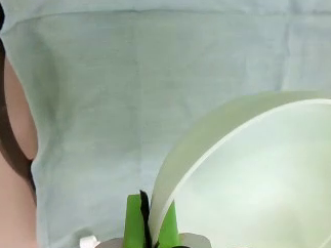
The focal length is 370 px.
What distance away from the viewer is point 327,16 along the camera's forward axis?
0.851 feet

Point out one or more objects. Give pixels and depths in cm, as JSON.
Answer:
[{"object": "pale green bowl", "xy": [275, 187], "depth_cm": 18.1}]

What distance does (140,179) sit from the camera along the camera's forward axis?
28.7 centimetres

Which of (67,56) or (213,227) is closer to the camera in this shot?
(213,227)

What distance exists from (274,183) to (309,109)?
4.6 cm

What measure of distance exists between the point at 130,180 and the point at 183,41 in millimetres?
115

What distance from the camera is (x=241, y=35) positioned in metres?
0.25

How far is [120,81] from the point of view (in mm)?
244

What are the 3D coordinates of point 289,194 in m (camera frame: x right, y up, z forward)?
(0.063, -0.037, 0.182)

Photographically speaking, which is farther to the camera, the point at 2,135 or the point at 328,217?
the point at 2,135

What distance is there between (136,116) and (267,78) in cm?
10.2

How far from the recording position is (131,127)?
0.863ft

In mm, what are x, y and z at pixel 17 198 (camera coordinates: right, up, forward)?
(-118, -61, 279)

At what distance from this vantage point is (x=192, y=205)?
17.5 cm

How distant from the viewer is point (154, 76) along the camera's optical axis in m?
0.25

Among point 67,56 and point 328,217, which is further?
point 67,56

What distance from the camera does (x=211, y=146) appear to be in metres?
0.12

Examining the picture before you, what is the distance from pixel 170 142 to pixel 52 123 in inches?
3.43
